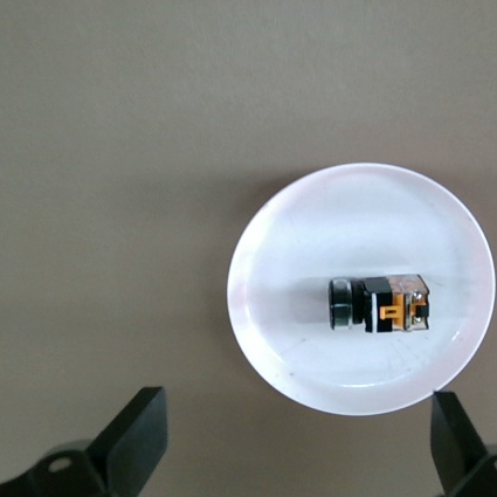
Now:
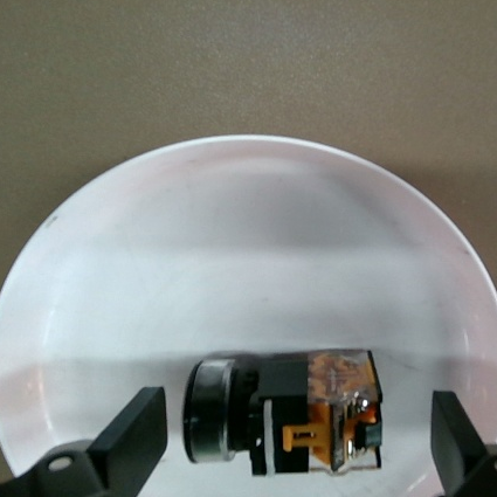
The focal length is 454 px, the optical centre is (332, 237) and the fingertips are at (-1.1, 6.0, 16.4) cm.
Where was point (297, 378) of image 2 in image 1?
[384, 285]
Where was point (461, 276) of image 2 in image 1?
[467, 234]
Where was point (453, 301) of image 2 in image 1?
[463, 247]
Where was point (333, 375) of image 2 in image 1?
[401, 285]
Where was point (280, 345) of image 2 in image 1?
[370, 272]
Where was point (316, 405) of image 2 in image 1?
[396, 296]
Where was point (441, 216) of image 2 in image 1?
[457, 202]
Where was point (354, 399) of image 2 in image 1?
[415, 292]
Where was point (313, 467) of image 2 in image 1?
[395, 329]
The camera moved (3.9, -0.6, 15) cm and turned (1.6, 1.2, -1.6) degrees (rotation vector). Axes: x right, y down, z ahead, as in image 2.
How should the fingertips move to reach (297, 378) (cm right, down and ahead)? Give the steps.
Same point in image 1: (384, 285)
Lens distortion: small
With the camera's turn undone = (384, 285) rotated by (-1.6, -1.2, 1.6) degrees = (373, 299)
Parallax in y = 299 - 378 = -79 px
Pixels from centre = 299 - 237 = 62 px
Depth = (focal length * move down - pixels from centre * move ahead) / parallax = (454 * (-0.6) - 62 * 15) / (-79) = (-272.4 - 930) / (-79) = -1202.4 / (-79) = 15.2 cm
Right of the camera = (x - centre x) * depth / focal length = (297 - 332) * 15.2 / 454 = -1.2 cm
Down from the camera = (y - centre y) * depth / focal length = (378 - 237) * 15.2 / 454 = 4.7 cm
Offset = (right, down, depth) - fingertips = (-1.2, 4.7, 15.2) - (-1.1, 6.0, 16.4) = (-0.1, -1.3, -1.2) cm
If I closed now, would that point be between the fingertips? maybe
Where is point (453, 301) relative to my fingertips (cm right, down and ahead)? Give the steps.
Same point in image 1: (463, 247)
Lens distortion: small
With the camera's turn undone = (463, 247) rotated by (-1.6, -1.2, 1.6) degrees = (452, 263)
Parallax in y = 263 - 301 = -38 px
Pixels from centre = 263 - 237 = 26 px
Depth = (focal length * move down - pixels from centre * move ahead) / parallax = (454 * (-0.6) - 26 * 15) / (-38) = (-272.4 - 390) / (-38) = -662.4 / (-38) = 17.4 cm
Right of the camera = (x - centre x) * depth / focal length = (453 - 332) * 17.4 / 454 = 4.6 cm
Down from the camera = (y - centre y) * depth / focal length = (301 - 237) * 17.4 / 454 = 2.5 cm
Offset = (right, down, depth) - fingertips = (4.6, 2.5, 17.4) - (-1.1, 6.0, 16.4) = (5.7, -3.5, 1.0) cm
If I closed now, would that point be between the fingertips? no
